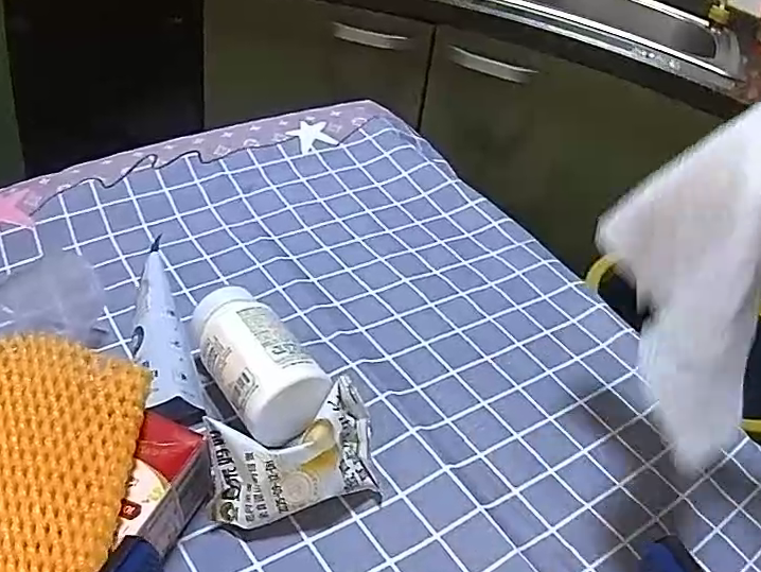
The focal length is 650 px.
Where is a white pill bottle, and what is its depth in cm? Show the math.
Location: (266, 374)
Endpoints: (222, 392), (289, 332)
Size in the image = √((289 − 222)² + (392 − 332)²) = 90 px
True size ≈ 4.3 cm
Depth = focal length × true size / size in the image = 650 × 4.3 / 90 = 31.1 cm
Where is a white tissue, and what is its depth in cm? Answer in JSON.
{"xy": [743, 202], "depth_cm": 23.1}
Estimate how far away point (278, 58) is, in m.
0.910
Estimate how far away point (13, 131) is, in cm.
129.0
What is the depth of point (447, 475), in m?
0.323
